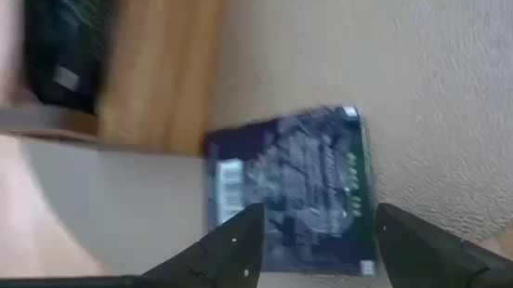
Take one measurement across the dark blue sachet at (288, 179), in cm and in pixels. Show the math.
Real size ≈ 6.2 cm
Endpoints: (286, 115), (293, 272)
Size in the image = √((293 - 286)² + (272 - 115)²) = 157 px
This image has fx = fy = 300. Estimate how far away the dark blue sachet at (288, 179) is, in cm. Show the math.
Depth = focal length · real size / size in the image = 300 · 6.2 / 157 = 11.8 cm
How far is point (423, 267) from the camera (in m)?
0.08
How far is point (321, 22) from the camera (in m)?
0.13
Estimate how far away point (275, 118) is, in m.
0.13
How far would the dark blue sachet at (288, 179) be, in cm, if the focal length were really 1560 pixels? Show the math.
Depth = focal length · real size / size in the image = 1560 · 6.2 / 157 = 61.6 cm
